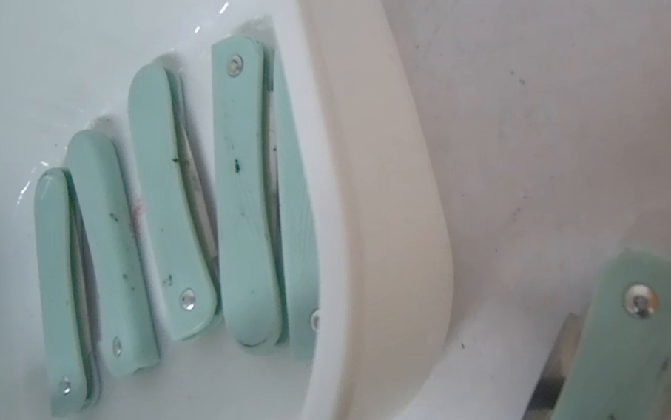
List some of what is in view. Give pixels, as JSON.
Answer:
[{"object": "white box", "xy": [356, 16]}]

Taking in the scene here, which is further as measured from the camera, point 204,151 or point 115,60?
point 115,60

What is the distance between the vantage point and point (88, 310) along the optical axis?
23.5cm

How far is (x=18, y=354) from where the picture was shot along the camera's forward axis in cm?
25.7

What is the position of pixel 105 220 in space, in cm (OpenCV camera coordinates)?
(-8.8, 0.4, 21.9)

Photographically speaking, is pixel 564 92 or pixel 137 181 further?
pixel 137 181

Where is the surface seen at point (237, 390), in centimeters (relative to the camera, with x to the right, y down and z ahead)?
(-3.0, 5.5, 17.4)

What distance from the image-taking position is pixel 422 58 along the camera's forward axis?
13.8cm

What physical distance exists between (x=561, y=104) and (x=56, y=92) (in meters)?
0.205

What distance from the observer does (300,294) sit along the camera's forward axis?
0.147 meters

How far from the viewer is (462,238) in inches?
4.96

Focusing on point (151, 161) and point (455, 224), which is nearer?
point (455, 224)

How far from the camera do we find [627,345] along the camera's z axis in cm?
9.5

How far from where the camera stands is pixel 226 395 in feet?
0.583

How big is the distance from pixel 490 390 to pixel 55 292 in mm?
194

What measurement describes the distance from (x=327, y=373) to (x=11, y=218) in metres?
0.245

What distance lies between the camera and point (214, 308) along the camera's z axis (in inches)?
6.90

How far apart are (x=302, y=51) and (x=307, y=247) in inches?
2.86
